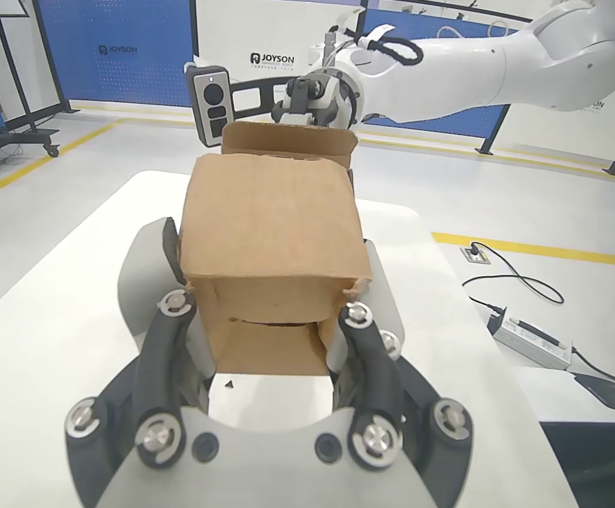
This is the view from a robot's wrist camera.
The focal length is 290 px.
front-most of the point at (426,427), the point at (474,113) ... point at (426,427)
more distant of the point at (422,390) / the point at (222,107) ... point at (222,107)
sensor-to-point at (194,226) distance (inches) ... 4.0
